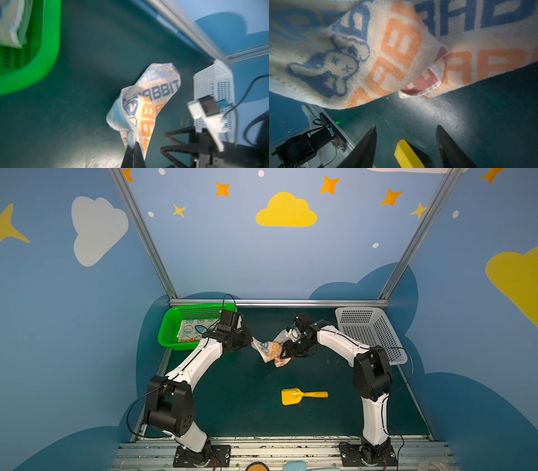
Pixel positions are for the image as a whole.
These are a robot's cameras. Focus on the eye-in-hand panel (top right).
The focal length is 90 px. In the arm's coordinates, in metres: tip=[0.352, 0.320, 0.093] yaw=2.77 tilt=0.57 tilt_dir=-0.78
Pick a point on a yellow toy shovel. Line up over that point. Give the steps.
Yellow toy shovel: at (407, 155)
Where the gripper would land: (426, 99)
Gap right in the image ≈ -0.028 m
Gap up in the image ≈ -0.119 m
Image right, in the arm's axes = (cos(yaw), sin(yaw)) = (cos(2.77), sin(2.77)) = (-0.932, 0.363)
Image up, in the arm's axes = (-sin(yaw), cos(yaw)) = (-0.363, -0.932)
Move = gap right * image right + gap up * image up = -0.028 * (-0.932, 0.363) + (-0.119) * (-0.363, -0.932) = (0.069, 0.101) m
New position = tip + move = (0.352, 0.320) + (0.069, 0.101) = (0.421, 0.421) m
Distance to move = sqrt(0.069^2 + 0.101^2) = 0.122 m
Lined up before the move (within 0.02 m)? 0.122 >= 0.02, so no
